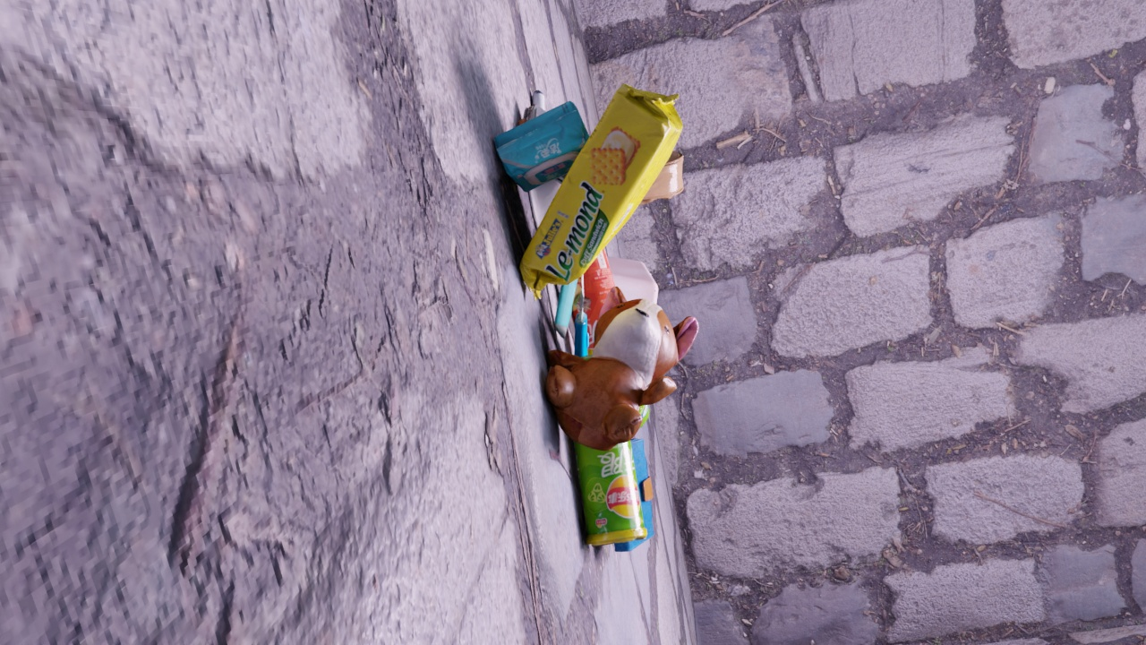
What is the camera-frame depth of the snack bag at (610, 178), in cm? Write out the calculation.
Opposite edges: (661, 94), (538, 296)
Actual size across the view ~ 25.2 cm
Size in pixels = sqrt((661 - 538)**2 + (296 - 94)**2) = 237 px
Focal length ~ 820 px
Depth = focal length * actual size / size in pixels = 820 * 25.2 / 237 = 87.2 cm
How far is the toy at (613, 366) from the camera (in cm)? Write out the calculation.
Opposite edges: (557, 420), (696, 318)
Actual size across the view ~ 19.0 cm
Size in pixels = sqrt((696 - 557)**2 + (420 - 318)**2) = 172 px
Depth = focal length * actual size / size in pixels = 820 * 19.0 / 172 = 90.6 cm
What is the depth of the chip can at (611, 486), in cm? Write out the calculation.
Opposite edges: (616, 444), (629, 543)
Actual size across the view ~ 11.8 cm
Size in pixels = sqrt((629 - 616)**2 + (543 - 444)**2) = 100 px
Depth = focal length * actual size / size in pixels = 820 * 11.8 / 100 = 96.8 cm
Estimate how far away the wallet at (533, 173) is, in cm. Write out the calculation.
Opposite edges: (534, 102), (539, 185)
Actual size across the view ~ 10.2 cm
Size in pixels = sqrt((539 - 534)**2 + (185 - 102)**2) = 83 px
Depth = focal length * actual size / size in pixels = 820 * 10.2 / 83 = 100.8 cm
